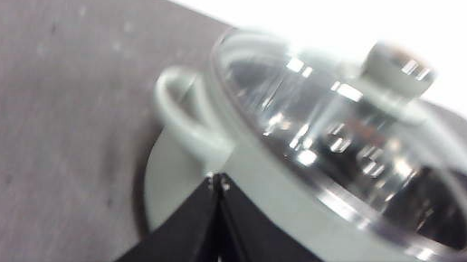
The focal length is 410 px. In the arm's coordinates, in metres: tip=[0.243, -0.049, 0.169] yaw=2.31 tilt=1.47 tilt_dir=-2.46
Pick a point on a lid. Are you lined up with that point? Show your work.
Lid: at (434, 189)
Spot straight below the gripper: below the image
Gap right in the image ~ 0.213 m
Gap up in the image ~ 0.158 m
Image right, in the arm's axes = (cos(yaw), sin(yaw)) = (cos(2.31), sin(2.31)) = (-0.674, 0.739)
Image up, in the arm's axes = (-sin(yaw), cos(yaw)) = (-0.739, -0.674)
Move = gap right * image right + gap up * image up = 0.213 * (-0.674, 0.739) + 0.158 * (-0.739, -0.674) = (-0.260, 0.051) m
New position = tip + move = (0.243, -0.049) + (-0.260, 0.051) = (-0.017, 0.002) m
Length of the move = sqrt((-0.260)**2 + 0.051**2) = 0.265 m
Lined up (within 0.02 m)? 0.265 >= 0.02, so no
